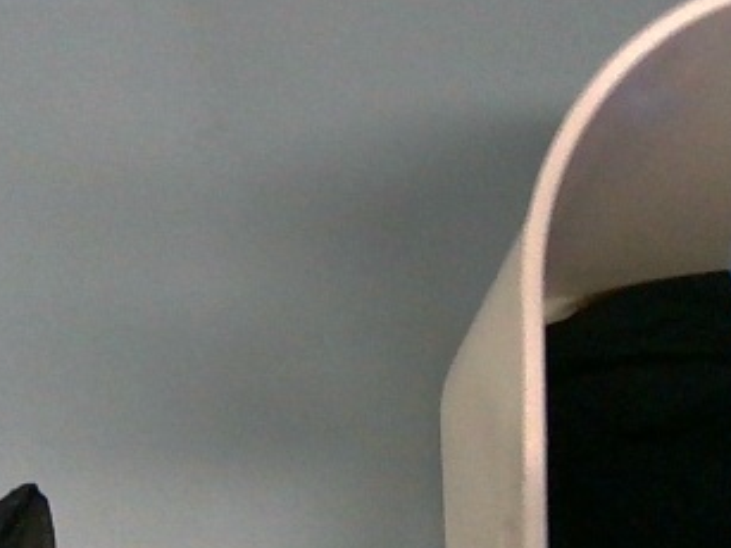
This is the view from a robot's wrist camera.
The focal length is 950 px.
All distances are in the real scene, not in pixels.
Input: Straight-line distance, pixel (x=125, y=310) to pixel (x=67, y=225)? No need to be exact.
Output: 40mm
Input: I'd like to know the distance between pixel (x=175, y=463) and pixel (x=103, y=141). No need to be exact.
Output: 127mm
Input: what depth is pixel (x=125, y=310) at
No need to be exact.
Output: 355mm
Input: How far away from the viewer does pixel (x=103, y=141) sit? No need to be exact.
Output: 369mm
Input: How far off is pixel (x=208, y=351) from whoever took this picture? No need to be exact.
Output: 353mm
